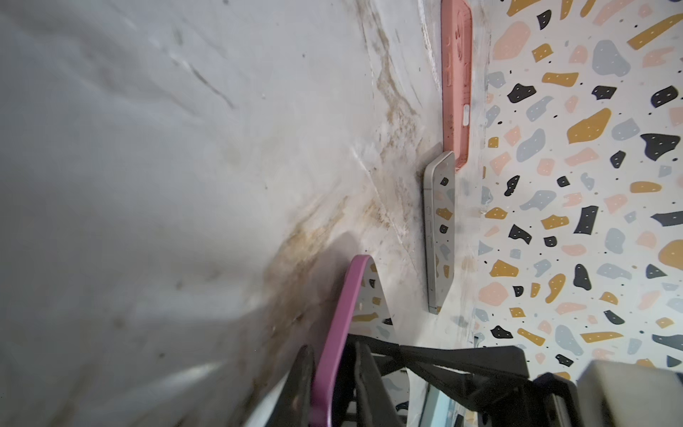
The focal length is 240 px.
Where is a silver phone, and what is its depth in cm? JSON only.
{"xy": [439, 172], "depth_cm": 21.2}
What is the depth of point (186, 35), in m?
0.062
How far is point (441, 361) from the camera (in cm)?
16.3
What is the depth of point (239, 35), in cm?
7.2
